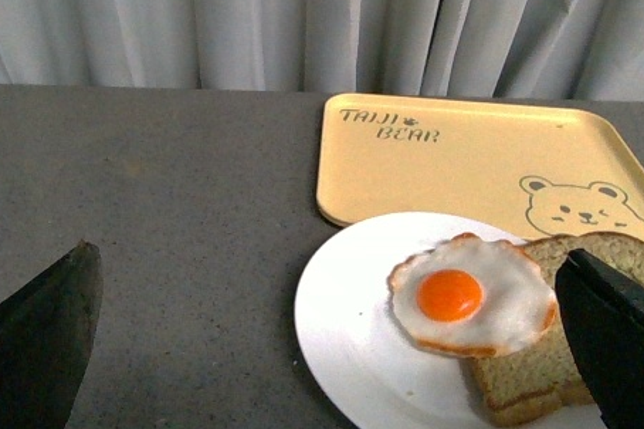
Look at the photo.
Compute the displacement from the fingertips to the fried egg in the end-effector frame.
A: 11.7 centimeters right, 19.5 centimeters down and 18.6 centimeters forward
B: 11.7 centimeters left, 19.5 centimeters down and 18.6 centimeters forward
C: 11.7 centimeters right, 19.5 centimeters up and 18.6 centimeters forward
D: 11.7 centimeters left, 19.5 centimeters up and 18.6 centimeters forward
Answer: A
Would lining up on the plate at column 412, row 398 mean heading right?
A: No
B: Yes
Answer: B
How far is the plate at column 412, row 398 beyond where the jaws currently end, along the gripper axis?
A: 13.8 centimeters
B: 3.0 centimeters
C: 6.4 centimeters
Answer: A
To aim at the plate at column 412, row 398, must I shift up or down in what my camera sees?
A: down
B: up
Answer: A
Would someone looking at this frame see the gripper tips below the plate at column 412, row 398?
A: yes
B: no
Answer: B
